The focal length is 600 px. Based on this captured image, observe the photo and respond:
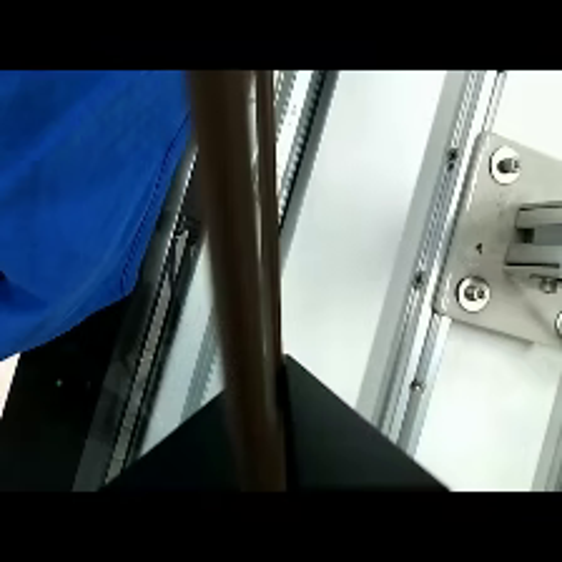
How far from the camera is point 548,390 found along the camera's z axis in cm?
35.4

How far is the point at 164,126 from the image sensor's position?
0.892 ft

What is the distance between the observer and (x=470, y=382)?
0.336 meters

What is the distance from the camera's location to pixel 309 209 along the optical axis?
0.299 metres

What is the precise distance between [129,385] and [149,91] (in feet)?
0.444

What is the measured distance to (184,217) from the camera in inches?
11.30

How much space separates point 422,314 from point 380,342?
0.027 meters

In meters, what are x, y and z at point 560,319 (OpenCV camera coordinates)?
(0.162, 0.016, 0.327)

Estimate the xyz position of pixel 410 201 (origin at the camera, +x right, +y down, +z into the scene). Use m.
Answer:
(0.078, -0.046, 0.317)

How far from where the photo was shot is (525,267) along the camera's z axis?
0.982 ft

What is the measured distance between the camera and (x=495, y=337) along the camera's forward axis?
1.111 feet

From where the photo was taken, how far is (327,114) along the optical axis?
0.300m

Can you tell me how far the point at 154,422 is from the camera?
0.289m

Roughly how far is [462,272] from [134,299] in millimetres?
165

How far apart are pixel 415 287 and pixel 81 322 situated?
0.168 meters

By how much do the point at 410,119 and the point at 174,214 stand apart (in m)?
0.133

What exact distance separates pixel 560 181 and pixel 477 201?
0.053 meters

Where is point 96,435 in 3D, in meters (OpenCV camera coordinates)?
(-0.077, 0.068, 0.282)
